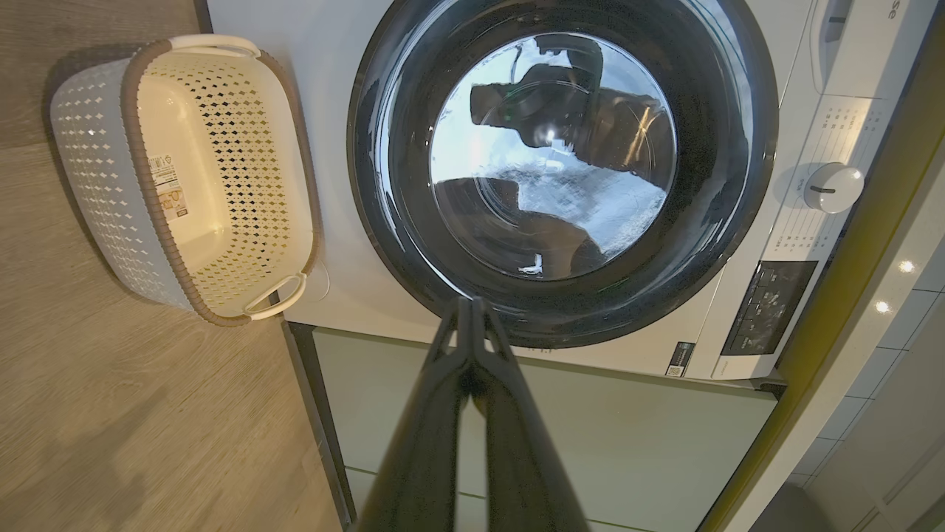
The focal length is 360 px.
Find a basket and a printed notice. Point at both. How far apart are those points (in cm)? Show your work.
Basket: at (181, 141), depth ≈ 46.6 cm
Printed notice: at (162, 163), depth ≈ 44.2 cm
Gap across the image ≈ 3.6 cm
Depth gap = 46.6 - 44.2 = 2.4 cm
Distance = √(gap across the image² + depth gap²) = √(3.6² + 2.4²) = 4.3 cm
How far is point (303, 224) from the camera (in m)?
0.538
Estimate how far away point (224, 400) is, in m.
0.578
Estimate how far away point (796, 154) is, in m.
0.382
